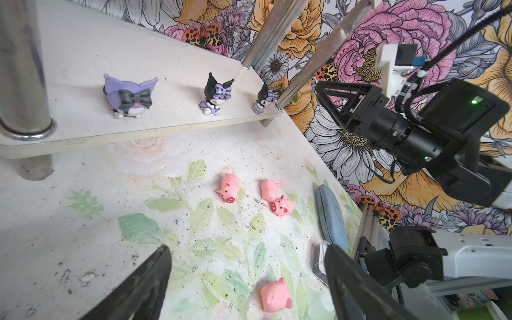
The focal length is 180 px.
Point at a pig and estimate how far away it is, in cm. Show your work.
Pixel: (275, 295)
Endpoints: (260, 301), (289, 292)
Size in pixels = √((289 - 260)² + (301 - 292)²) = 30 px
Real size ≈ 4.0 cm
Distance = focal length · real size / size in pixels = 180 · 4.0 / 30 = 24.0 cm
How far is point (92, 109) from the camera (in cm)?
18.4
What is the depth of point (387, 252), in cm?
39.1
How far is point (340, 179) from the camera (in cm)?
73.2
